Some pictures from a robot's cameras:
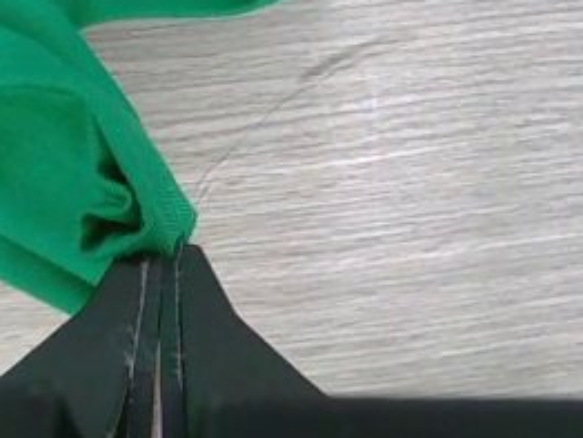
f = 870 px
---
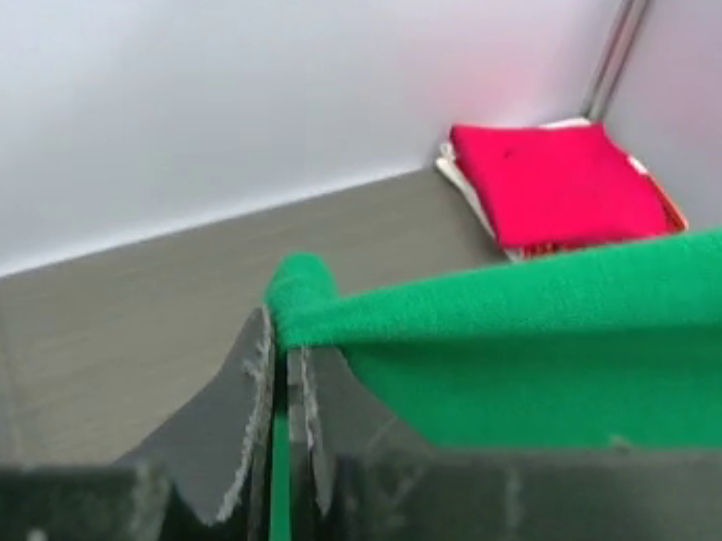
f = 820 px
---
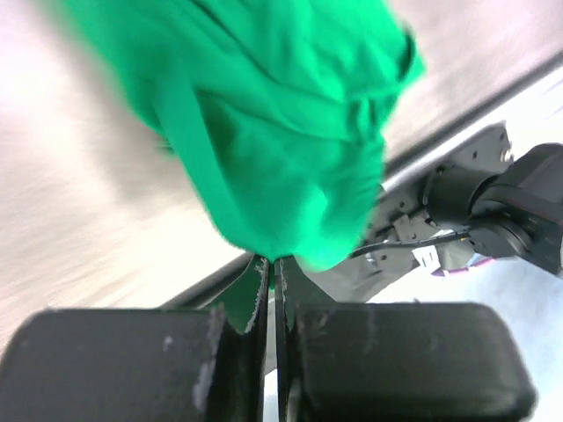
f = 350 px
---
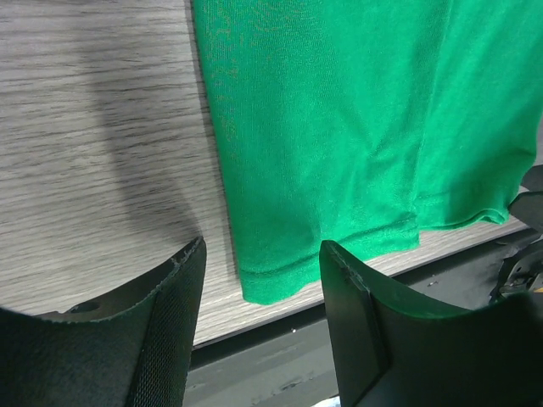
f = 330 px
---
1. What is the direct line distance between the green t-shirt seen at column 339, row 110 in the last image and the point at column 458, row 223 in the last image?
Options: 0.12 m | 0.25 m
0.12 m
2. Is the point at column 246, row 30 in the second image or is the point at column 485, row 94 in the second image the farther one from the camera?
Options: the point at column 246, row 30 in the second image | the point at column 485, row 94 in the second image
the point at column 485, row 94 in the second image
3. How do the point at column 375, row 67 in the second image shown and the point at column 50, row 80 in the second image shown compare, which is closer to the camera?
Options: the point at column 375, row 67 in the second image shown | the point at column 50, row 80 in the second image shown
the point at column 50, row 80 in the second image shown
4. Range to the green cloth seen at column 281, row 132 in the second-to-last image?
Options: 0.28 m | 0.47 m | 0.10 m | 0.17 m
0.28 m
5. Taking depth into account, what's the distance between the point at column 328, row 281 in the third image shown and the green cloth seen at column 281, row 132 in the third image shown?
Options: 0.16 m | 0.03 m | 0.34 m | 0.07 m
0.16 m
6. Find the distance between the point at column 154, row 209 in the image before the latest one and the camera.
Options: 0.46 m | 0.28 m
0.28 m
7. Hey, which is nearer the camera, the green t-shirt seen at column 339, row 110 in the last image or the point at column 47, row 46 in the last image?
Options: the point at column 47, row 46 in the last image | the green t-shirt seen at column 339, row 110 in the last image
the point at column 47, row 46 in the last image
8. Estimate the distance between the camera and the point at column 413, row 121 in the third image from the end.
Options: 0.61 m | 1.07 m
1.07 m
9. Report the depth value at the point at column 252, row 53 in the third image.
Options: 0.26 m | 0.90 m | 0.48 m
0.26 m
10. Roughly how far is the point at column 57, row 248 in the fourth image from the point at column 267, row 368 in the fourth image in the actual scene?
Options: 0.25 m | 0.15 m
0.15 m
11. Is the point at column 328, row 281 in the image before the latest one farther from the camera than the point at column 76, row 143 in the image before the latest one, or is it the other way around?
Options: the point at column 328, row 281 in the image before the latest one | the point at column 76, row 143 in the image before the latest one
the point at column 328, row 281 in the image before the latest one
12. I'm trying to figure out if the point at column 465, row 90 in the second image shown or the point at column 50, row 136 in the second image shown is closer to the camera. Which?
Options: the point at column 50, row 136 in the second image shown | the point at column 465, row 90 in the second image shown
the point at column 50, row 136 in the second image shown
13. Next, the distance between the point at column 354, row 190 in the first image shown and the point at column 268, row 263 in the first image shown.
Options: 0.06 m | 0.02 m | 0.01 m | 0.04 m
0.04 m
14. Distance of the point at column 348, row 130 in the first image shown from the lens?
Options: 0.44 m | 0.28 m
0.28 m
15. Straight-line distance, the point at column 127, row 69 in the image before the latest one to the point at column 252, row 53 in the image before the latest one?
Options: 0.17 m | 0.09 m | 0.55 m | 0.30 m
0.09 m
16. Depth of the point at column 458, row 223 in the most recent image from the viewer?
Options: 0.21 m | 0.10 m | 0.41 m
0.21 m
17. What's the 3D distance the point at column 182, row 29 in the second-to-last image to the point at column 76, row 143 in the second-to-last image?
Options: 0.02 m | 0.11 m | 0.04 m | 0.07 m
0.11 m
